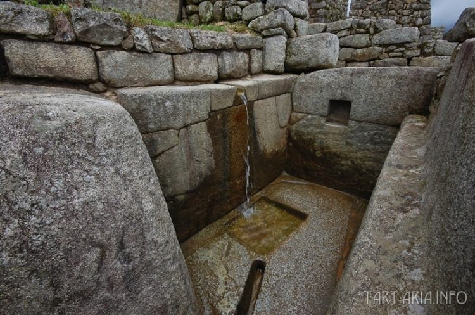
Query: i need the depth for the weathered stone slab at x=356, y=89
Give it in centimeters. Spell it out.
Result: two hundred twenty-three centimetres
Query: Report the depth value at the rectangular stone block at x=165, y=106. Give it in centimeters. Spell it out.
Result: one hundred sixty-five centimetres
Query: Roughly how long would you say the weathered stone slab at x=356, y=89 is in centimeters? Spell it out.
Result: one hundred fourteen centimetres
